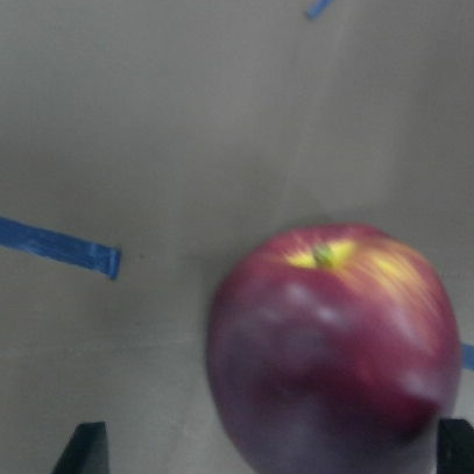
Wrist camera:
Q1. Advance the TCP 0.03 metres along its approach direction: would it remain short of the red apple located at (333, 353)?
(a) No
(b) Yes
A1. a

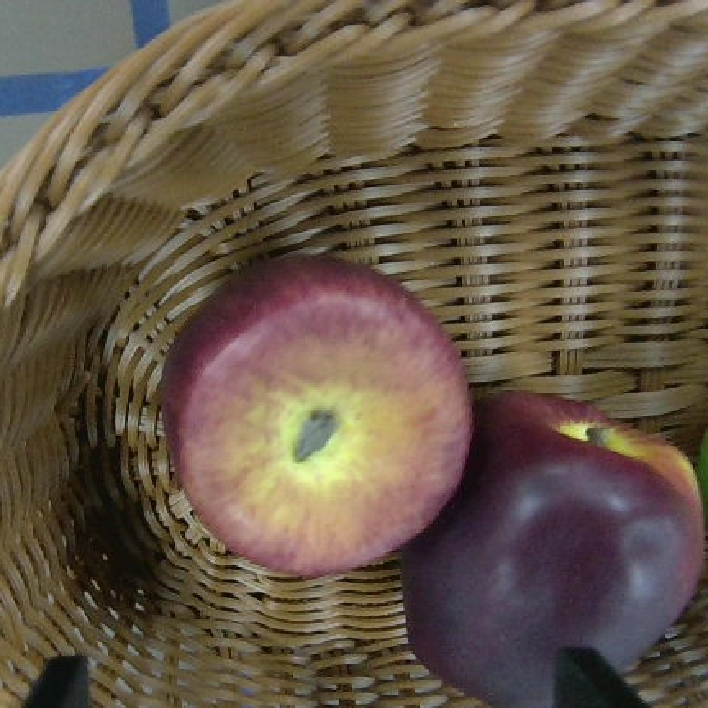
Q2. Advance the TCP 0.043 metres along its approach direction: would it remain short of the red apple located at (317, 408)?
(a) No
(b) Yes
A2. a

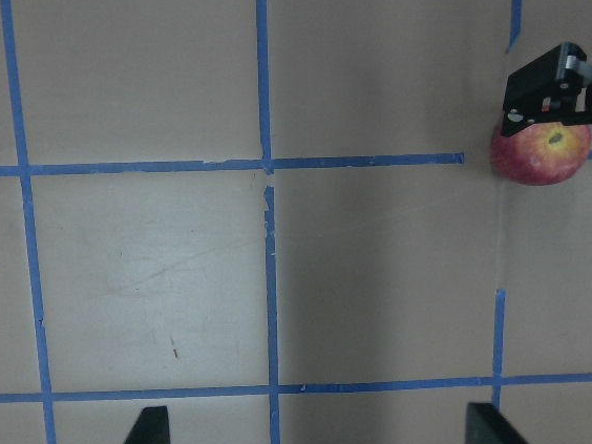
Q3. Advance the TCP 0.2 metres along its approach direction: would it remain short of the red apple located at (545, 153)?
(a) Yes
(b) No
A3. a

